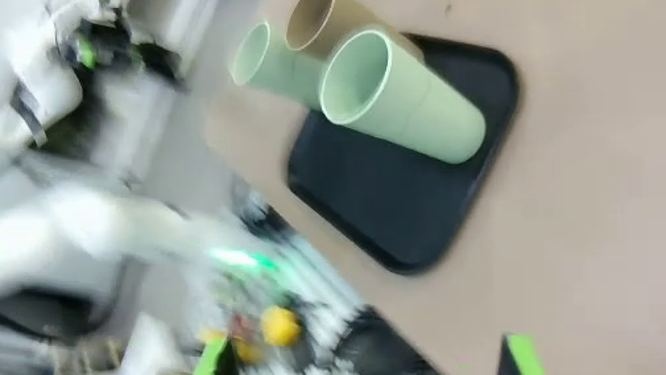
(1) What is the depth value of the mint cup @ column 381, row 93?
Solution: 36.9 centimeters
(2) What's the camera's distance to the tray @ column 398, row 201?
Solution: 54.4 centimeters
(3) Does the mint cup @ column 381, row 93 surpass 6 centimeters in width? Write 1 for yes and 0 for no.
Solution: 1
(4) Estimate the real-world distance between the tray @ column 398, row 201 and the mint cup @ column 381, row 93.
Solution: 19.5 centimeters
